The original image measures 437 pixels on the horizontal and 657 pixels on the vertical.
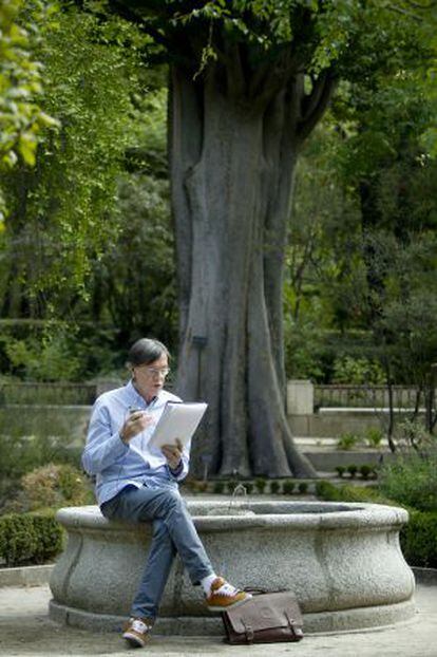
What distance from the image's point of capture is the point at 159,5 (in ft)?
91.6

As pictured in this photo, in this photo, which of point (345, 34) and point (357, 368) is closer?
point (345, 34)

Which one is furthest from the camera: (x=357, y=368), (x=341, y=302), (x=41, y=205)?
(x=357, y=368)

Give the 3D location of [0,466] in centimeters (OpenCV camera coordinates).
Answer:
(-267, 169, 2105)

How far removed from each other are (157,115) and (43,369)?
429 inches

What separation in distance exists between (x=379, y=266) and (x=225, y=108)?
13.0 ft

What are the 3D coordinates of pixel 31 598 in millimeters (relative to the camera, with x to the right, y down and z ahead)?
(-1495, 2151, 13711)

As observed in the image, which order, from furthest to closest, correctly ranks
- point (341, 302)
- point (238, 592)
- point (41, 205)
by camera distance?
point (341, 302), point (41, 205), point (238, 592)

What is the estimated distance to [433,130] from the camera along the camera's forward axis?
20.6 m

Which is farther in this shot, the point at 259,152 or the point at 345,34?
the point at 259,152

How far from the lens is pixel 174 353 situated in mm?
44000

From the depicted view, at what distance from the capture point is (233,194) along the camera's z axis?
29688mm

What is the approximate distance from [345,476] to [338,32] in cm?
1025

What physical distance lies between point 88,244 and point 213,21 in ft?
20.1

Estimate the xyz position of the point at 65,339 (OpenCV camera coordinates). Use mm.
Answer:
(-4165, 303, 46938)

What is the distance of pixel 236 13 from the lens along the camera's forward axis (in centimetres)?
2662

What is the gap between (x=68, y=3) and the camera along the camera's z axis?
28562 mm

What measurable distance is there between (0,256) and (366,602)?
23.1 m

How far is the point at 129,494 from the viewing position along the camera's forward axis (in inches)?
432

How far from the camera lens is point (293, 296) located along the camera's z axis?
48.1 m

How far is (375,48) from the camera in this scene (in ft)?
100

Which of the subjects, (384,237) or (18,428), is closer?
(18,428)

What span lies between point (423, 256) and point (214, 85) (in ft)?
15.7
